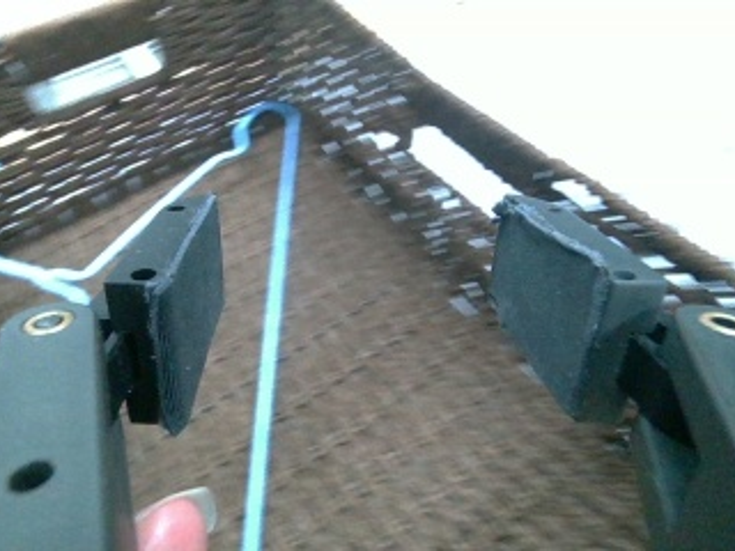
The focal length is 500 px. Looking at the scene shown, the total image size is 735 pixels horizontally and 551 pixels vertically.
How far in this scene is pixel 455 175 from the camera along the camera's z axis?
274mm

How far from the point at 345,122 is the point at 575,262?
0.259 m

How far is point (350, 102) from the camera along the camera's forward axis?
312mm

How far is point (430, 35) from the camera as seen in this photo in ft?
1.577

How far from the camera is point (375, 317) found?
0.950 ft

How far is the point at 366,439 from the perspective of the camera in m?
0.248

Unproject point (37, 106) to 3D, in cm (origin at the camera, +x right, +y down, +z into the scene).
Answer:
(-19.2, -9.8, 27.3)

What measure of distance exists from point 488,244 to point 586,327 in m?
0.182

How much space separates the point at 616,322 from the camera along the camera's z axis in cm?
8.4

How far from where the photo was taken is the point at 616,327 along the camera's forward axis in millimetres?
84

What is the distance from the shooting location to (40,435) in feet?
0.172

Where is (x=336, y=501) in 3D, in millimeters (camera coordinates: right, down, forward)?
(-15, 105, 230)

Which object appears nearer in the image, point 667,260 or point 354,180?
point 667,260

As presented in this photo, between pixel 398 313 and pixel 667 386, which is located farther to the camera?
pixel 398 313

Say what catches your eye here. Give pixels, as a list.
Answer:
- hanger (272, 301)

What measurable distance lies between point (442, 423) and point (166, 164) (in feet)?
0.854

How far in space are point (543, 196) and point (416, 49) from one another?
0.980 feet
